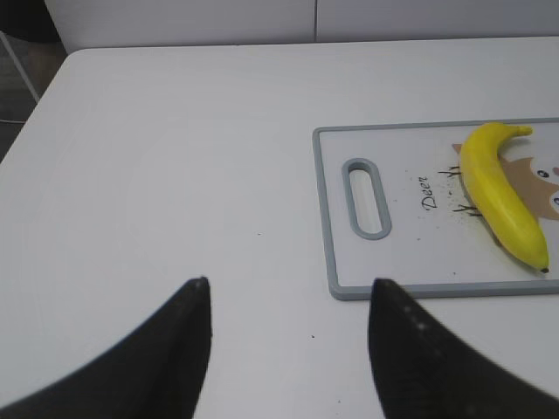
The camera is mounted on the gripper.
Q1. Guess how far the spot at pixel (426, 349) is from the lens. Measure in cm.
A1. 8.2 centimeters

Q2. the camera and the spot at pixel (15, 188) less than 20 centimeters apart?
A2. nope

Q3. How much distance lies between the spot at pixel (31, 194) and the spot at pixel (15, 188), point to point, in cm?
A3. 2.2 centimeters

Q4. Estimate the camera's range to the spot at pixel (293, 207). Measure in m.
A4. 0.455 meters

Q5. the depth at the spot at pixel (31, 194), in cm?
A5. 47.8 centimeters

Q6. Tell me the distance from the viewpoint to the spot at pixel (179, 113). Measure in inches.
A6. 22.4 inches

